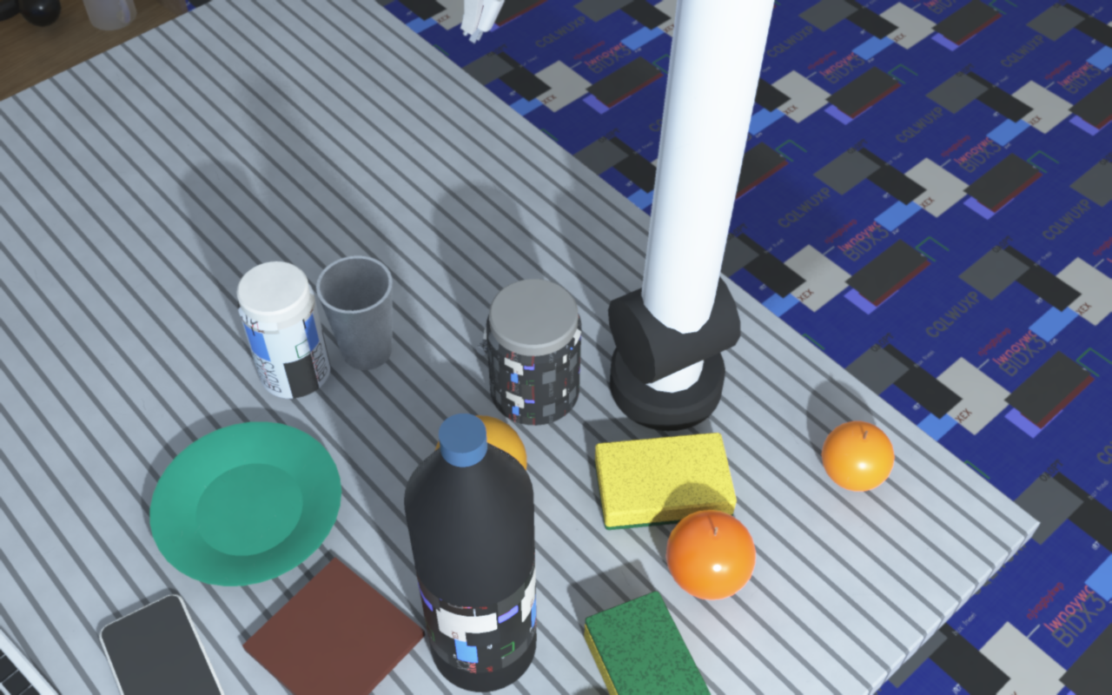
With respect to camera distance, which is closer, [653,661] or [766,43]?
[653,661]

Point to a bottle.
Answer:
(474, 557)

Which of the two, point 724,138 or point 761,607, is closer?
point 724,138

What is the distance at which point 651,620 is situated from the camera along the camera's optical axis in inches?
39.11

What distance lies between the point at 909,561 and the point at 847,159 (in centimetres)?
161.1

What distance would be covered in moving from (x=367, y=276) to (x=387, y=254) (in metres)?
0.123

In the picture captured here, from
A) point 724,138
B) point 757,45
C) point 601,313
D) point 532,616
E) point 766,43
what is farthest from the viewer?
point 766,43

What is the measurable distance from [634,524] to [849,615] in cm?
19.6

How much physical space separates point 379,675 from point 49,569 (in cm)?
30.9

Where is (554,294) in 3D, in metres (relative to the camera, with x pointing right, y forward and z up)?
(-0.001, 1.090, 0.047)

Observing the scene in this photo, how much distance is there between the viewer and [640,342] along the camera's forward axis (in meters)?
1.068

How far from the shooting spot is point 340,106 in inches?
55.83

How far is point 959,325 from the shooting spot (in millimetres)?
2278

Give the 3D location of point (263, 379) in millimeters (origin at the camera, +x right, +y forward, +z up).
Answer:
(-273, 1153, -30)

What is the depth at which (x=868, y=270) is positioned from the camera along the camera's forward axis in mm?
2358

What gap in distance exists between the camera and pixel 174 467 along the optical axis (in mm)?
1101

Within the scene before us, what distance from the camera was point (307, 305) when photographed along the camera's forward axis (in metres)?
1.093

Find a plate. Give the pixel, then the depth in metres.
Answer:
[245,504], 1.094 metres

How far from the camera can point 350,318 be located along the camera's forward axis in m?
1.111
